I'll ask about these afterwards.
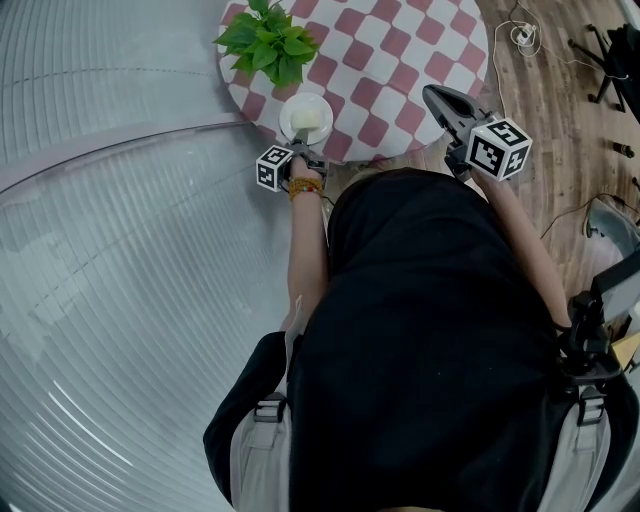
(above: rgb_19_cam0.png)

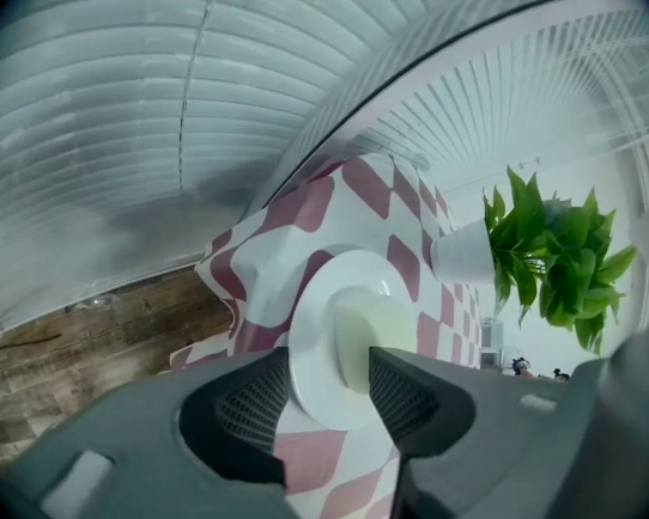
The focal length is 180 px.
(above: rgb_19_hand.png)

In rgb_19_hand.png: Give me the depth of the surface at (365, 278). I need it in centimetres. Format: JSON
{"estimate_cm": 15.4}

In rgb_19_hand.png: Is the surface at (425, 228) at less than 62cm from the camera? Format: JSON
{"estimate": true}

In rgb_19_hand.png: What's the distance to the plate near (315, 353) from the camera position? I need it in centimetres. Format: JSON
{"estimate_cm": 11.7}

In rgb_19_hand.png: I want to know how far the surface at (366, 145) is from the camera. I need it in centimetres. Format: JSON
{"estimate_cm": 31.3}

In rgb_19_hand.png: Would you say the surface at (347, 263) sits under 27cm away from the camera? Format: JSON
{"estimate": true}

